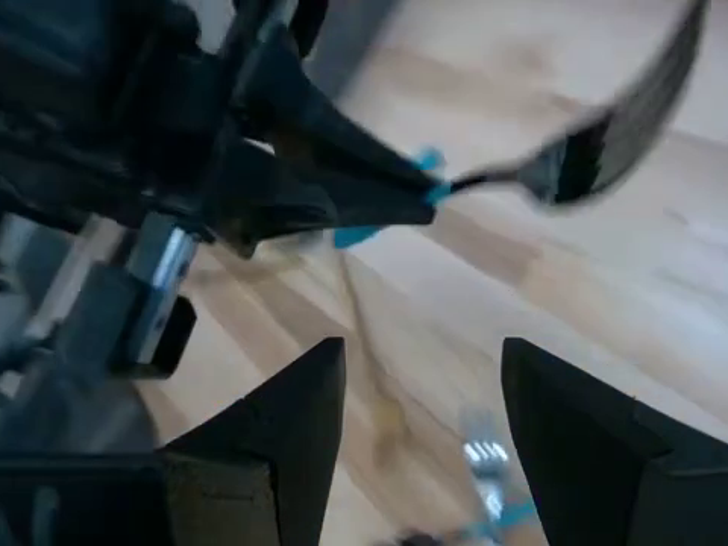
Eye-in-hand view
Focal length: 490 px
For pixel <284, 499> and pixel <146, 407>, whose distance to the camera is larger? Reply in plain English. Pixel <146, 407> is the farther one.
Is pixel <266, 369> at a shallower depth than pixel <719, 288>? no
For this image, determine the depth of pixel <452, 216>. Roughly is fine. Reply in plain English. 362 millimeters or so.
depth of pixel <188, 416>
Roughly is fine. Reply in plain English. The depth is 474 millimeters.
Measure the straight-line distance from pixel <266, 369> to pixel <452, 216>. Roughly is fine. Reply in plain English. Looks like 208 millimeters.
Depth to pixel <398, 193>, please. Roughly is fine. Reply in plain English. 173 millimeters from the camera.
